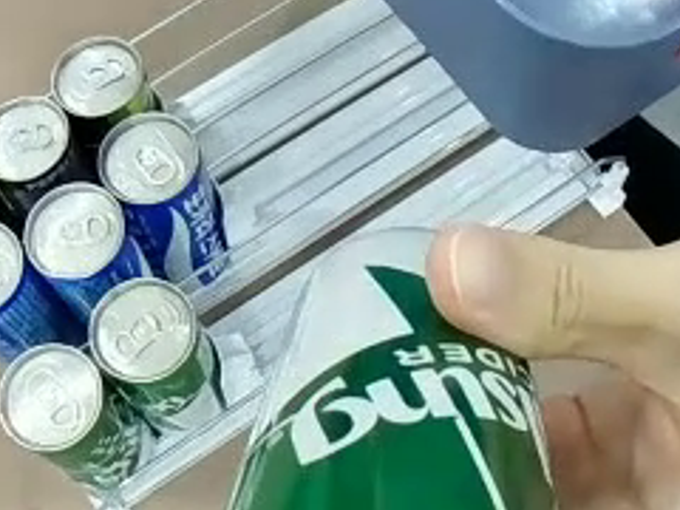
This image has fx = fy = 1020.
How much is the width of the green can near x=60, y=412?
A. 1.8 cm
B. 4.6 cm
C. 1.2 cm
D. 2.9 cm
B
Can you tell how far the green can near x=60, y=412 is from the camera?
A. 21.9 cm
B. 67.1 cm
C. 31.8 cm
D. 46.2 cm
D
